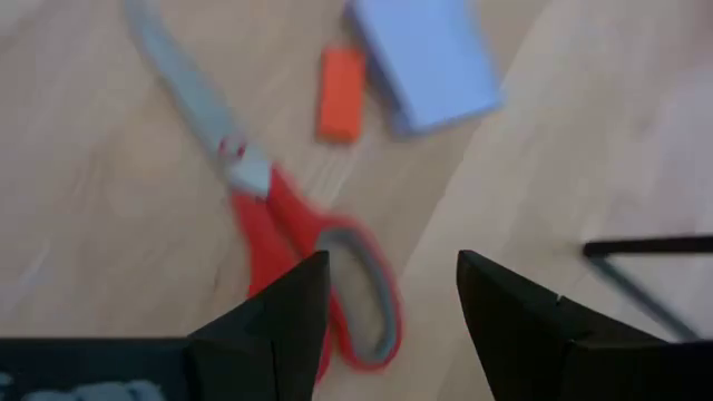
Is the orange block at 342,60 to the right of the fingers?
Answer:
no
what side of the scissors is the gripper on, horizontally speaking, in this image?
Answer:
right
Down or up in the picture: which way must the orange block at 342,60 go to end up at the scissors?
Answer:
down
